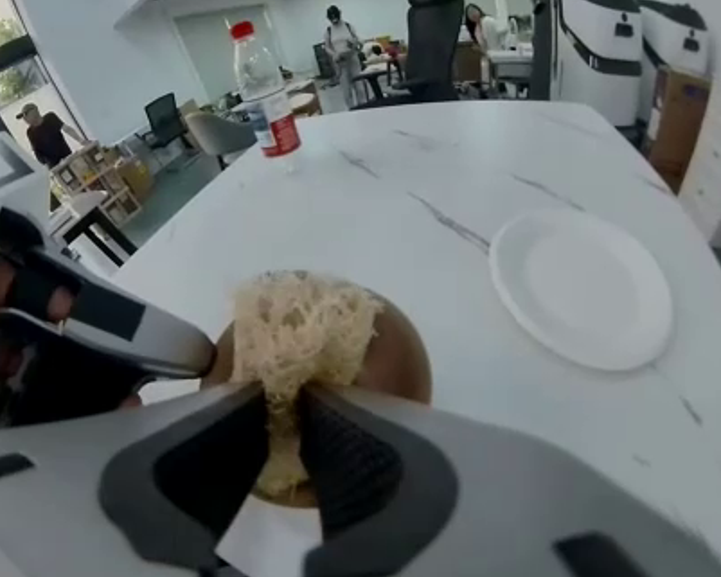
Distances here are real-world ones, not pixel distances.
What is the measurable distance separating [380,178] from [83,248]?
342.2 cm

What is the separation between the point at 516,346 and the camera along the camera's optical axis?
0.18m

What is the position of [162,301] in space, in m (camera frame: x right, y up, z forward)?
(-0.212, -0.020, 0.246)

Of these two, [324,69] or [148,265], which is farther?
[324,69]

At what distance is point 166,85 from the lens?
2718 millimetres

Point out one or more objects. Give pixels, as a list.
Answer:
- bowl (407, 358)
- scrubber (288, 319)

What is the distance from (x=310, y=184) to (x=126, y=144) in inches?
145.01

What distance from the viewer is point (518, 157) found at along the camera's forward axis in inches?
12.61

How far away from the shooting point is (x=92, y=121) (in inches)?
75.03

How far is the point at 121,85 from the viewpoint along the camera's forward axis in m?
2.08

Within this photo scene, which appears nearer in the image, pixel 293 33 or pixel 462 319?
pixel 462 319

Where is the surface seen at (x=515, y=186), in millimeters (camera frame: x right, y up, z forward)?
(177, 107, 285)

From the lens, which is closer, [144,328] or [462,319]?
[144,328]

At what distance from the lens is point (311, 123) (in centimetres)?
53.6

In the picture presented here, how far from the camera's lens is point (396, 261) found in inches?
9.54

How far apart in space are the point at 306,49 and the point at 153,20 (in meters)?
3.45

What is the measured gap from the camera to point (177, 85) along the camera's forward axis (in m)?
2.89

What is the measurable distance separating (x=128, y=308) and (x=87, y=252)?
129.58 inches
